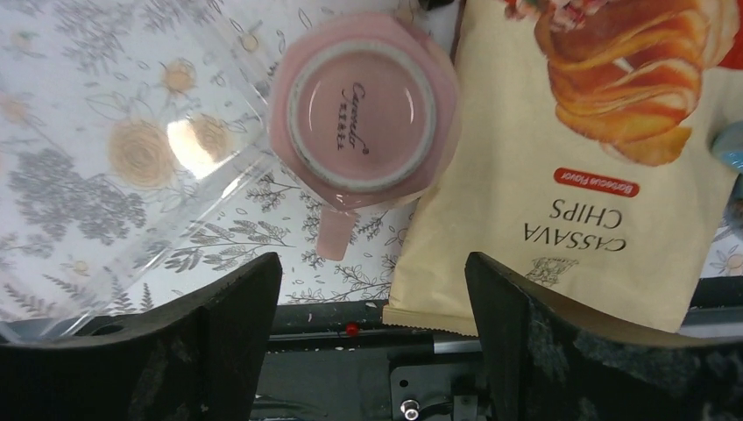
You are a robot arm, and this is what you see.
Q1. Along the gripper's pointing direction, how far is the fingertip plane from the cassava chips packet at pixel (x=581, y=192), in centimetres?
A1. Approximately 6cm.

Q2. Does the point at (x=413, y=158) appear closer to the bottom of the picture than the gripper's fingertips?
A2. No.

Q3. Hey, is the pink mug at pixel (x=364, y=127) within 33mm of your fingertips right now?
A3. No.

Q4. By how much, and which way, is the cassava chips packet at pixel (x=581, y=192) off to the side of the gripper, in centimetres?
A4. 12cm right.

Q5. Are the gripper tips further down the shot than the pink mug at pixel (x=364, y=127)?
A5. Yes.

